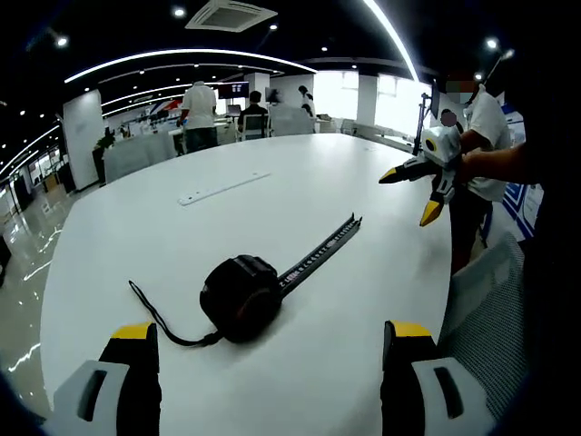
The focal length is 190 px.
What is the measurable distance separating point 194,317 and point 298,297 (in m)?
0.138

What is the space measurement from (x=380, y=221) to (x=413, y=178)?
0.419 feet

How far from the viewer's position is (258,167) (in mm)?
662

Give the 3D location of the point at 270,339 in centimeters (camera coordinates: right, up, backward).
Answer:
(-1.2, -12.4, -19.4)

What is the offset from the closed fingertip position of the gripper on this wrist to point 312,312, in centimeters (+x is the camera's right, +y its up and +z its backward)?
(3.7, -4.4, -10.9)

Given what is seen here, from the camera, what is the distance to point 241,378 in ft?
0.504

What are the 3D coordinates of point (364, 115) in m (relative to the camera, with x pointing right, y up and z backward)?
(2.584, 3.536, -4.711)

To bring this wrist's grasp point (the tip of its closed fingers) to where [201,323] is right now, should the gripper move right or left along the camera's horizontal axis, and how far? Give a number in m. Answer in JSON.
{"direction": "left", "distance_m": 0.102}

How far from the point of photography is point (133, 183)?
59.2 centimetres

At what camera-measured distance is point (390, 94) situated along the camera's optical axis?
12.498 ft

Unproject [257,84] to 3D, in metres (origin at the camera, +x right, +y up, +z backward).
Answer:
(-0.835, 5.288, -5.448)

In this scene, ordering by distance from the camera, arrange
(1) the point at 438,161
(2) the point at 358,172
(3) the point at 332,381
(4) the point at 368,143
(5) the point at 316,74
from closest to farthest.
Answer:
(3) the point at 332,381 → (1) the point at 438,161 → (2) the point at 358,172 → (4) the point at 368,143 → (5) the point at 316,74

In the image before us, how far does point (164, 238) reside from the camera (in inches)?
13.05

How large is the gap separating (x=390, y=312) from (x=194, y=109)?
3.331 metres

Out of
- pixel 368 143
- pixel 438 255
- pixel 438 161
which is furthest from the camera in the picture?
pixel 368 143

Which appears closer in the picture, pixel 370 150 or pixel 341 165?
pixel 341 165

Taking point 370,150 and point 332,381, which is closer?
point 332,381

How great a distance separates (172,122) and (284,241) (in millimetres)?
4954

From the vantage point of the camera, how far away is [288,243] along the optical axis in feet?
1.089

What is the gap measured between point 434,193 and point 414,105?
228.81 inches

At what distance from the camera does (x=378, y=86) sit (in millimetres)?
3936

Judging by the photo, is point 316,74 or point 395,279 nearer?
point 395,279

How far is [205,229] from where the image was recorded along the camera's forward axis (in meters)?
0.358

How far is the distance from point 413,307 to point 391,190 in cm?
46.3

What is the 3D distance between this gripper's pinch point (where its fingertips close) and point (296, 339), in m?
0.104

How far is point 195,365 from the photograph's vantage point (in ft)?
0.518

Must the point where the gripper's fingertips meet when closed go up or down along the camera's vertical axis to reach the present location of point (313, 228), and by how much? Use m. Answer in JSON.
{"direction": "up", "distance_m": 0.063}
